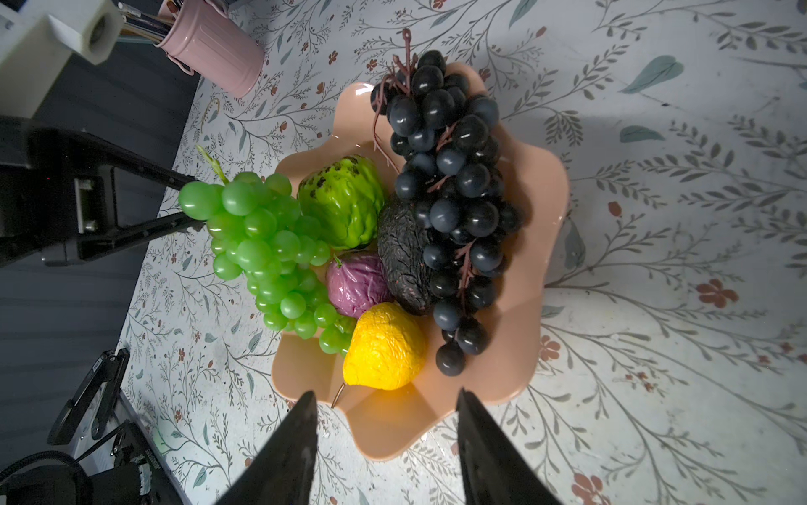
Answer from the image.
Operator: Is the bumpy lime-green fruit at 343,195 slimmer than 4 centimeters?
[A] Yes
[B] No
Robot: B
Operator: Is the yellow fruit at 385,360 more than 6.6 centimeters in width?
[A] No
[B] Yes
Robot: A
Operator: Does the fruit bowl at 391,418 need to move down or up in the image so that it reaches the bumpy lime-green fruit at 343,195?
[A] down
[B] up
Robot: B
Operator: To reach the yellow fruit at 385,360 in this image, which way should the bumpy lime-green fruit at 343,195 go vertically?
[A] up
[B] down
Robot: B
